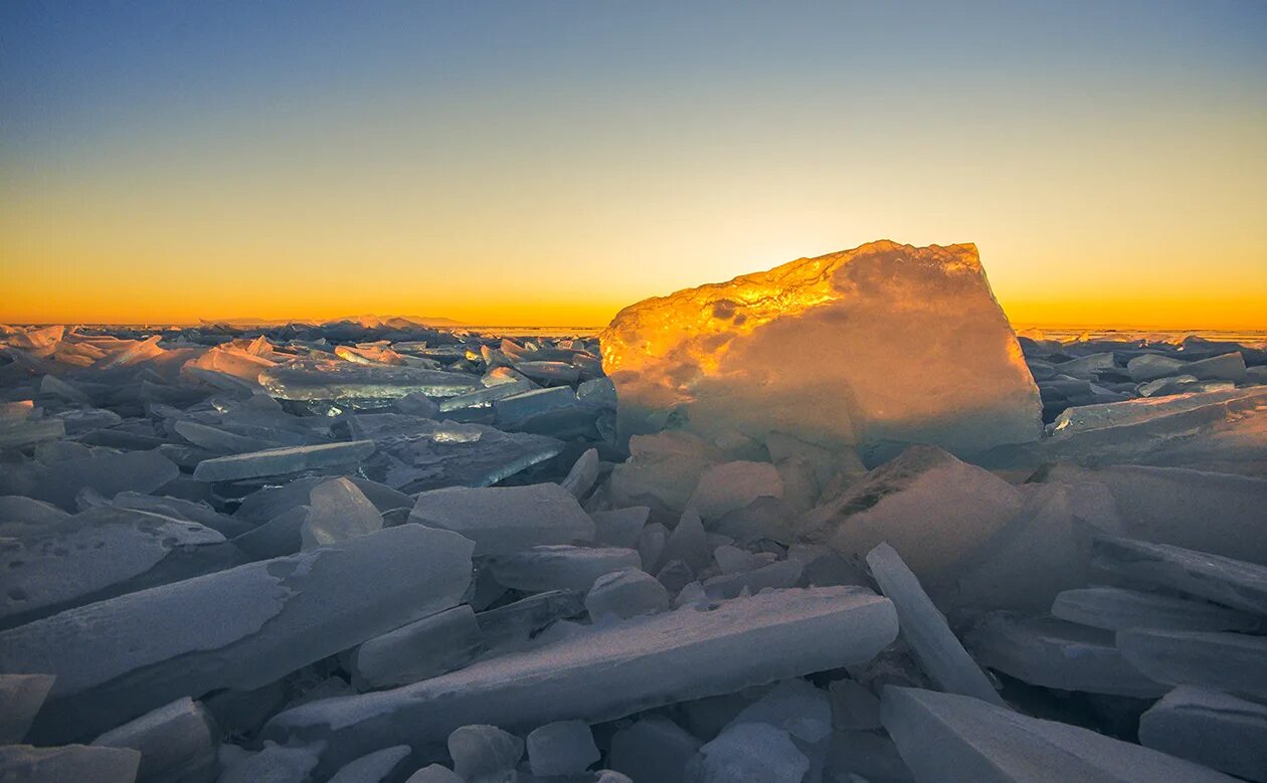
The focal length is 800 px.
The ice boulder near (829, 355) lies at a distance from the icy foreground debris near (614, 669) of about 1.35m.
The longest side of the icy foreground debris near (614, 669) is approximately 0.96m.
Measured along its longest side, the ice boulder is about 1.18m.
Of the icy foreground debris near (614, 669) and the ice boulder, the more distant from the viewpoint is the ice boulder.
